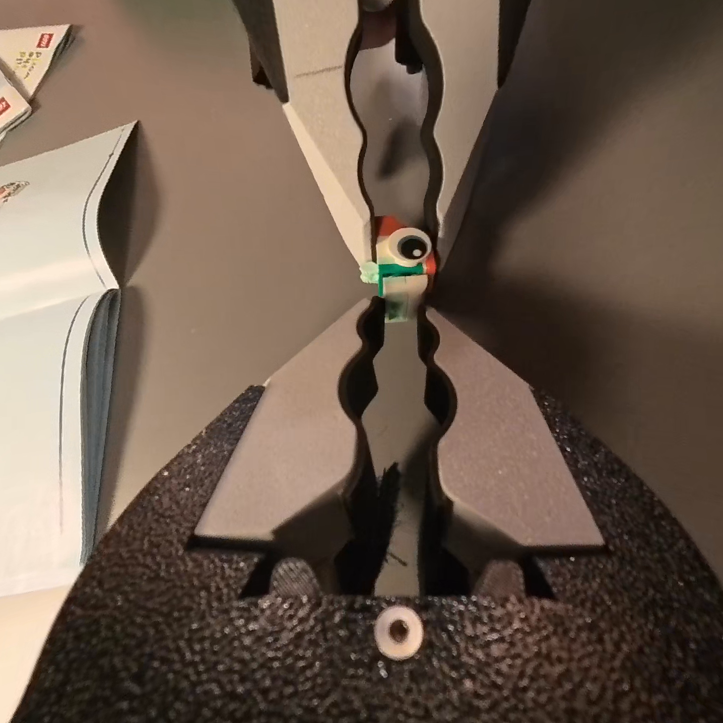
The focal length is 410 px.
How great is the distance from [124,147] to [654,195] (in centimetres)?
27.9

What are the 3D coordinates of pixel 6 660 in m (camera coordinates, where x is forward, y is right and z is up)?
(0.164, -0.127, -0.109)

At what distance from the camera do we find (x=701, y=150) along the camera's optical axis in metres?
0.146

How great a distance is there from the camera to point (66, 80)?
293mm

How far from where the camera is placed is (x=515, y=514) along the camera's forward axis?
66 mm

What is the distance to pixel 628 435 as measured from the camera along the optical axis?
4.91 inches

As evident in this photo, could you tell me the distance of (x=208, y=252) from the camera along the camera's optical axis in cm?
20.3

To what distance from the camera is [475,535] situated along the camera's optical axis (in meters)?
0.067

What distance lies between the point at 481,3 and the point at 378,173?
0.080m

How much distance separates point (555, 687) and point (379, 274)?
0.122 meters

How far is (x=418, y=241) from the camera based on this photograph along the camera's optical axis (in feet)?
0.473

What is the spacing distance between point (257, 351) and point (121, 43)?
0.273m

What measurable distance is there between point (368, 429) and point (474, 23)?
0.448 feet

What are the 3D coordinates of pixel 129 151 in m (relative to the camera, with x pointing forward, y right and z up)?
(0.247, -0.133, 0.123)

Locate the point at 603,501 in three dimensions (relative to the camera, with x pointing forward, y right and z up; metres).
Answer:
(0.067, 0.042, -0.024)

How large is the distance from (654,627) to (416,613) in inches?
1.26

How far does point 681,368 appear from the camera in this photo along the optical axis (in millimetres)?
126

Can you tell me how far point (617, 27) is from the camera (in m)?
0.176
